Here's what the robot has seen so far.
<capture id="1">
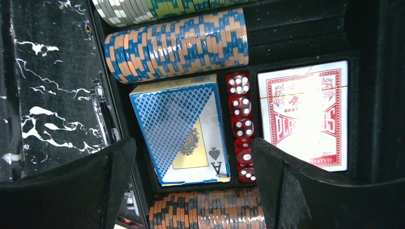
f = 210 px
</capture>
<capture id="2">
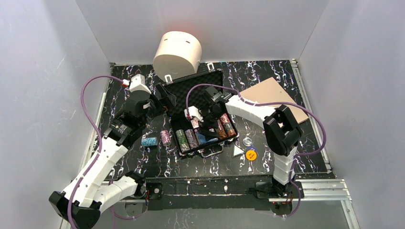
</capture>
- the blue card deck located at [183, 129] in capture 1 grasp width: 6 cm
